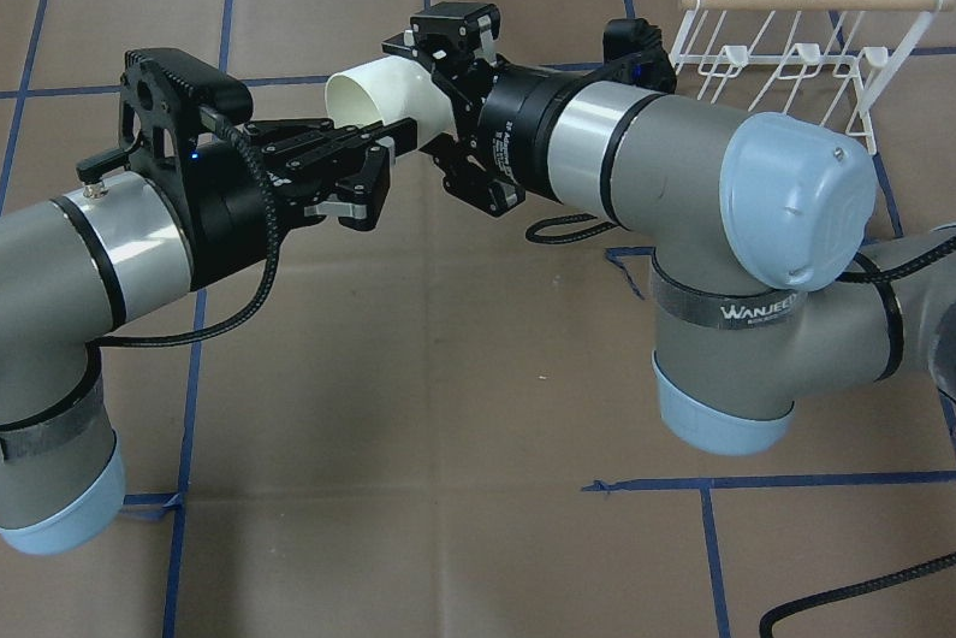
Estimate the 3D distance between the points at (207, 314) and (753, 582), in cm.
57.7
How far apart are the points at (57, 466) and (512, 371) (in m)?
0.482
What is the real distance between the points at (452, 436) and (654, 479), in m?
0.191
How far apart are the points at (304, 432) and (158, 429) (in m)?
0.147
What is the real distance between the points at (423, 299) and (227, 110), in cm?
48.0
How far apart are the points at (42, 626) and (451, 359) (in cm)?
44.5
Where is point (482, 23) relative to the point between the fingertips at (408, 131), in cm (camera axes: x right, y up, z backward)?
4.6, 5.6, 5.8
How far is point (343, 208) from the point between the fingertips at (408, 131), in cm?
10.8
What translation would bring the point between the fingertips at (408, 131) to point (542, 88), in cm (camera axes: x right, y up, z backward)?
7.7, 1.0, 9.0
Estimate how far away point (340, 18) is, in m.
1.025
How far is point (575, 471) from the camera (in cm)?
78.8
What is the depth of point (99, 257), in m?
0.413
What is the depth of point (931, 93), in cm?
94.0
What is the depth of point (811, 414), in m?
0.798
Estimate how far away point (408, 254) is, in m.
0.889
